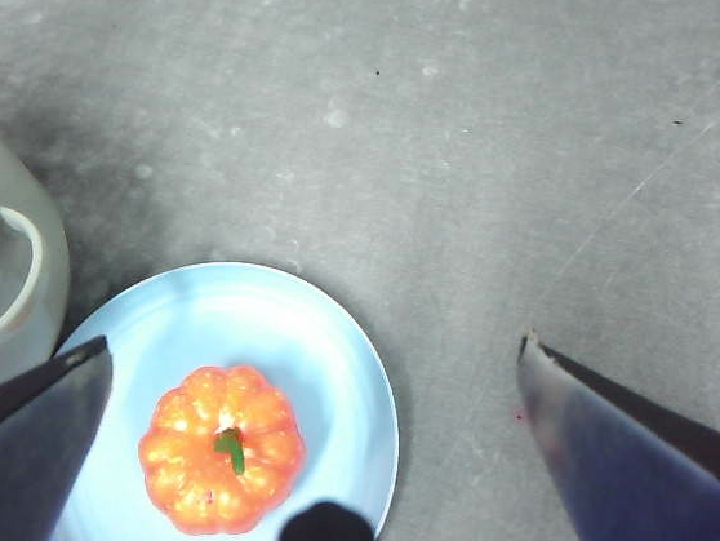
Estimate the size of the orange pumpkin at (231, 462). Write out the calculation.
True size ≈ 7.4 cm
Opposite edges: (166, 393), (273, 506)
Size in pixels = √((273 - 166)² + (506 - 393)²) = 156 px
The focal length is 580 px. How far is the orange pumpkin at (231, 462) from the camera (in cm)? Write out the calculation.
Depth = focal length × true size / size in pixels = 580 × 7.4 / 156 = 27.5 cm
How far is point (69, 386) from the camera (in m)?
0.107
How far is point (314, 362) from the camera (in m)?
0.345
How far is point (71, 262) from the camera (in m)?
0.379
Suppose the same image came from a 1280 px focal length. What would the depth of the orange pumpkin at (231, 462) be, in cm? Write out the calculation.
Depth = focal length × true size / size in pixels = 1280 × 7.4 / 156 = 60.7 cm
